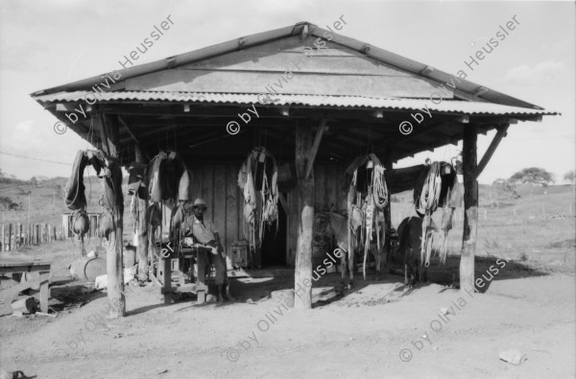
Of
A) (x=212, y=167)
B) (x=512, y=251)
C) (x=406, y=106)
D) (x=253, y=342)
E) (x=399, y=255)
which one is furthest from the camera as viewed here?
(x=512, y=251)

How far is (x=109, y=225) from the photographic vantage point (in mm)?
7328

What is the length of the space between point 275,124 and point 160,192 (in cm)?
254

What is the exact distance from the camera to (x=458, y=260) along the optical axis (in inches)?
602

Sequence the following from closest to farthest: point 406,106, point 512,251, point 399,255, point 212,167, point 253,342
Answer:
point 253,342 → point 406,106 → point 399,255 → point 212,167 → point 512,251

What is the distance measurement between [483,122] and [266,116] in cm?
396

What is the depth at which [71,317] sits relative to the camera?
7918mm

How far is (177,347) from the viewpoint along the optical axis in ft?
20.3

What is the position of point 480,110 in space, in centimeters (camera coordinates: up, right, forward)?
(135, 331, 793)

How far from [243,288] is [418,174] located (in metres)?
4.56

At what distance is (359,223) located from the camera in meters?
8.33

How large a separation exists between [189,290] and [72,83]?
4067 millimetres

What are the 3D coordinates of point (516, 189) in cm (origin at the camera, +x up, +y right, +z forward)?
(0, 2927, 5903)

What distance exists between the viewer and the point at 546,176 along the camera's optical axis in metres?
63.1

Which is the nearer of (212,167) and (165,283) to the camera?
(165,283)

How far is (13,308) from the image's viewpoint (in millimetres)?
8266

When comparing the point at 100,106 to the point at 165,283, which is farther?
the point at 165,283

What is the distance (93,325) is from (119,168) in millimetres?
2494

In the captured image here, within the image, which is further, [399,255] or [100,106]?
[399,255]

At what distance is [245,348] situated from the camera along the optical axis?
615 cm

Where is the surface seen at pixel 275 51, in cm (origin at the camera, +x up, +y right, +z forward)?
(261, -24, 873)

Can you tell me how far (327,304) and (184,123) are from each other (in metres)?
4.51

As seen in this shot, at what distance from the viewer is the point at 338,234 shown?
10.3 meters
